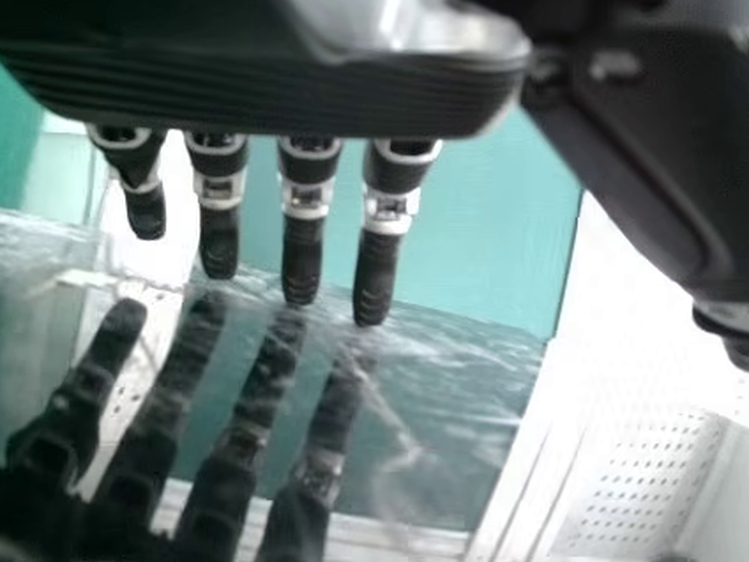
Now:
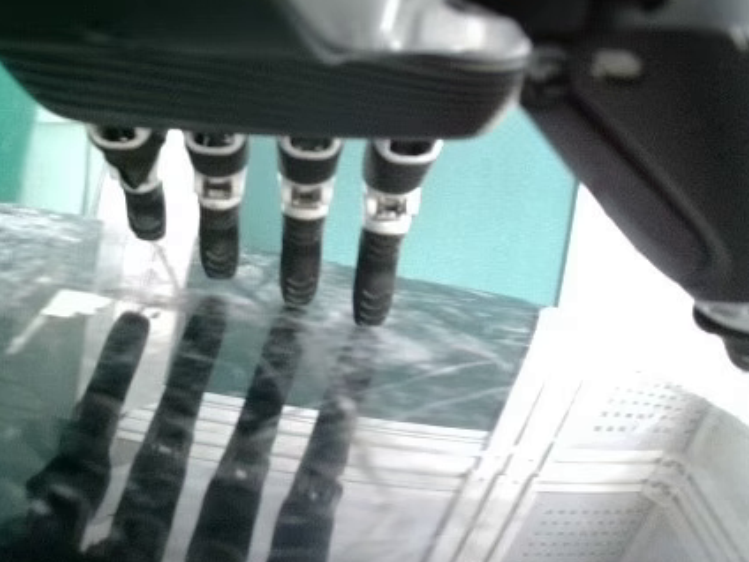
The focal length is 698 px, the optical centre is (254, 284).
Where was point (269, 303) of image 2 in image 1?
[271, 300]
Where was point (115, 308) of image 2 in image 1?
[121, 287]
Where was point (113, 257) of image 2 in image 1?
[115, 258]
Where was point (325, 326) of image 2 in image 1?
[332, 323]
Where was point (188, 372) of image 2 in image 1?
[201, 333]
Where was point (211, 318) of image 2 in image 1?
[220, 303]
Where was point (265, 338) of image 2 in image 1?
[275, 322]
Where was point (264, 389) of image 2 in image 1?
[278, 353]
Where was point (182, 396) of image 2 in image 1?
[198, 347]
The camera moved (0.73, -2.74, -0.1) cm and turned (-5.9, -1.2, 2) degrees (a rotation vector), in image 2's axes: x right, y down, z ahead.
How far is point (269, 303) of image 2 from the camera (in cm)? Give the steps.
Match in image 1: (271, 300)
Lens distortion: small
Without the rotation = (271, 300) rotated by (5.9, 1.2, -2) degrees = (285, 227)
Disparity in y = 227 - 303 = -76 px
Pixels from centre = 227 - 284 = -57 px
Depth = (focal length * move down - pixels from centre * move ahead) / disparity = (698 * (-2.74) - (-57) * (-0.1)) / (-76) = (-1912.52 - 5.7) / (-76) = -1918.22 / (-76) = 25.2 cm
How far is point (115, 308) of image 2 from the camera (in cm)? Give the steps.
Match in image 1: (121, 287)
Lens distortion: small
Without the rotation = (121, 287) rotated by (5.9, 1.2, -2) degrees = (134, 219)
Disparity in y = 219 - 308 = -89 px
Pixels from centre = 219 - 284 = -65 px
Depth = (focal length * move down - pixels from centre * move ahead) / disparity = (698 * (-2.74) - (-65) * (-0.1)) / (-89) = (-1912.52 - 6.5) / (-89) = -1919.02 / (-89) = 21.6 cm
